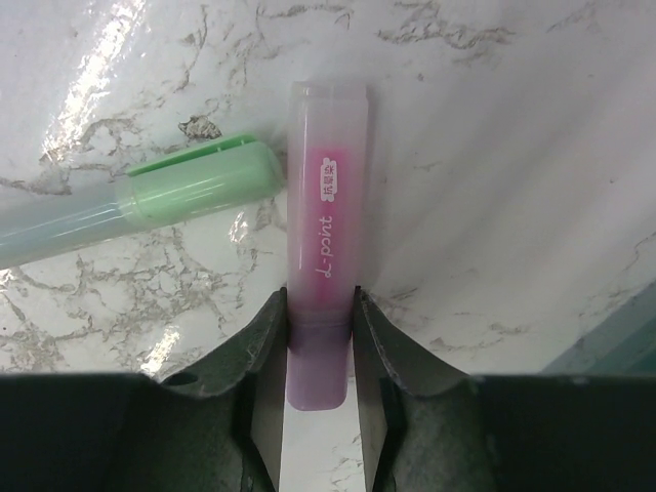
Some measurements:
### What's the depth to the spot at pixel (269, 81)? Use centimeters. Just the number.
12.1

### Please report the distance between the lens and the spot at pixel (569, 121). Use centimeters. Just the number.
13.0

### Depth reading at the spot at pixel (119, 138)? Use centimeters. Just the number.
12.6

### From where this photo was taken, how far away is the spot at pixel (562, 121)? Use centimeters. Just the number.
13.0

